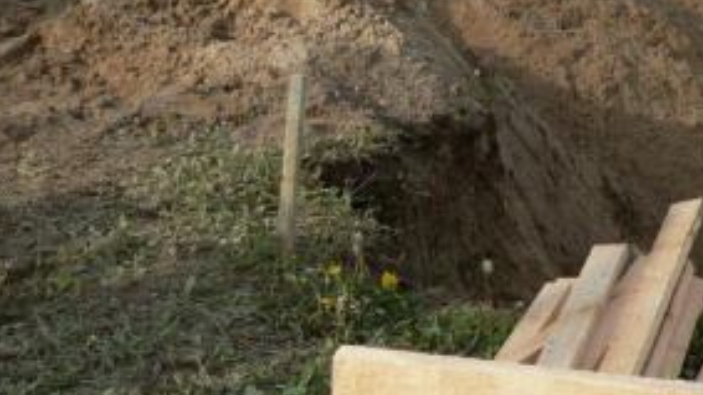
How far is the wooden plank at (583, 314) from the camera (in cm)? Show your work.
Opposite edges: (614, 244), (558, 368)
Real span ≈ 28.5 cm
Span in pixels = √((614 - 558)² + (368 - 244)²) = 136 px
Focal length ≈ 1880 px
Distance = focal length × real span / span in pixels = 1880 × 28.5 / 136 = 394.0 cm
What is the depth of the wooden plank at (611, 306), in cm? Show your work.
Opposite edges: (640, 253), (585, 369)
Real span ≈ 27.3 cm
Span in pixels = √((640 - 585)² + (369 - 253)²) = 128 px
Distance = focal length × real span / span in pixels = 1880 × 27.3 / 128 = 401.0 cm
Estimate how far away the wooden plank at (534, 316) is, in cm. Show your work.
Opposite edges: (570, 278), (512, 363)
Real span ≈ 21.5 cm
Span in pixels = √((570 - 512)² + (363 - 278)²) = 103 px
Distance = focal length × real span / span in pixels = 1880 × 21.5 / 103 = 392.4 cm
